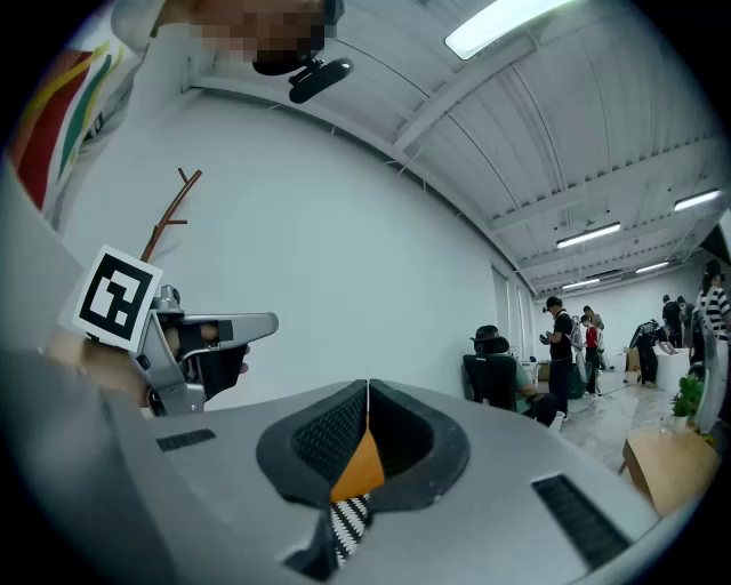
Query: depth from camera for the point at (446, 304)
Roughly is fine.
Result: That's 149 centimetres.
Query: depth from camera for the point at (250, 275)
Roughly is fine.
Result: That's 73 centimetres.
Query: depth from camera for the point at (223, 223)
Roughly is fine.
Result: That's 69 centimetres.
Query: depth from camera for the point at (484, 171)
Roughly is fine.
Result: That's 148 centimetres.
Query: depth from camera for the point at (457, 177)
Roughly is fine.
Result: That's 165 centimetres.
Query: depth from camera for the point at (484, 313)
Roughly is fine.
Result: That's 194 centimetres.
